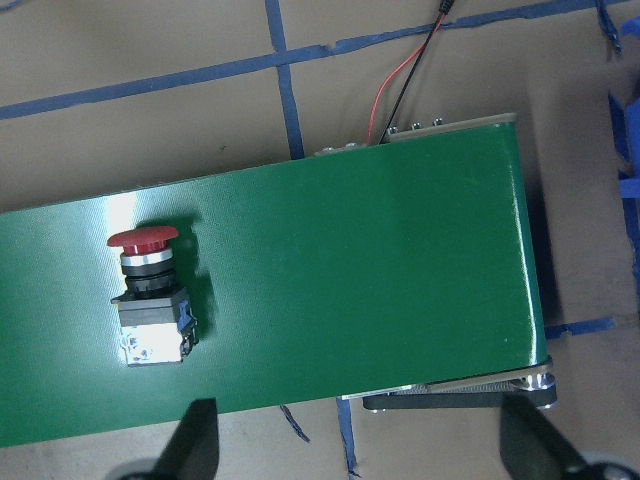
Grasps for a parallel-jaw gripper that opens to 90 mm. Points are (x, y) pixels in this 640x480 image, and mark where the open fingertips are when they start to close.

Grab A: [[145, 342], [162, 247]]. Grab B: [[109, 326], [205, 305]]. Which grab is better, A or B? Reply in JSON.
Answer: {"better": "B", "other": "too_narrow"}

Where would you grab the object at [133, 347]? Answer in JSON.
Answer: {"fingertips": [[105, 301], [202, 288]]}

